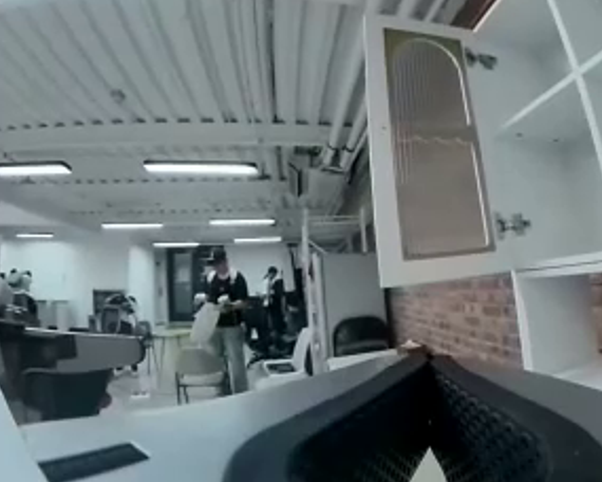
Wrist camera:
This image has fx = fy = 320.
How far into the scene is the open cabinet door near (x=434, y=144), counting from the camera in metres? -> 0.62 meters
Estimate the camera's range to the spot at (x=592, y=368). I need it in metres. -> 0.48 meters
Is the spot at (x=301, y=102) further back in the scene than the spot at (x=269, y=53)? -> yes
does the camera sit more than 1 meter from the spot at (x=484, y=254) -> no
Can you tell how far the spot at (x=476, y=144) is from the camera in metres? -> 0.61 meters
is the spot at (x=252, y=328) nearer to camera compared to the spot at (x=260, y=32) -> no
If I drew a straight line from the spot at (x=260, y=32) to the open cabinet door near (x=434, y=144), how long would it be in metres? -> 1.93 meters
